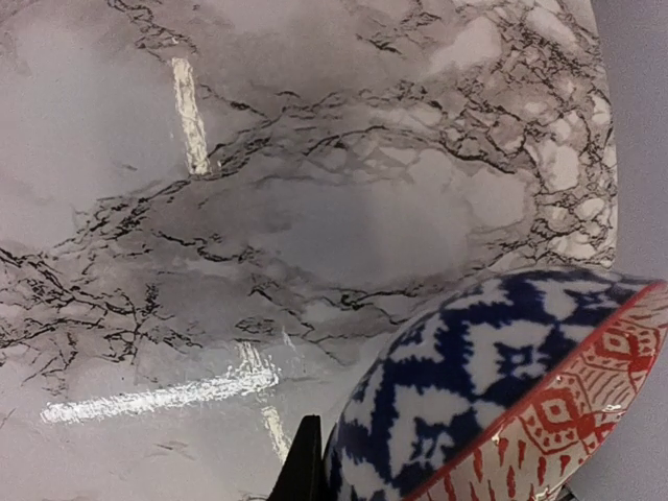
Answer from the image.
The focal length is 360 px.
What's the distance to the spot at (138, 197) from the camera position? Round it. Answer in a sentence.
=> The spot at (138, 197) has a depth from the camera of 11 centimetres.
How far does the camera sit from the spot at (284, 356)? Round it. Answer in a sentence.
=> From where the picture was taken, the spot at (284, 356) is about 13 centimetres away.
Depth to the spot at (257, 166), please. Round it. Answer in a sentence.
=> The spot at (257, 166) appears at a camera distance of 12 centimetres.
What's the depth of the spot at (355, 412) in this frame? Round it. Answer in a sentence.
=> The spot at (355, 412) appears at a camera distance of 7 centimetres.
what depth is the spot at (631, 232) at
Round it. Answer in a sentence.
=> The spot at (631, 232) lies at roughly 15 centimetres from the camera.
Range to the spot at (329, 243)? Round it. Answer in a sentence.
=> By my estimate, the spot at (329, 243) is 13 centimetres from the camera.
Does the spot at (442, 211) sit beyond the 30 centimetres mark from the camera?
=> no
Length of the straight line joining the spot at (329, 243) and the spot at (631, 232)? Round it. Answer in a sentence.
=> Going straight from the spot at (329, 243) to the spot at (631, 232) covers 18 centimetres.
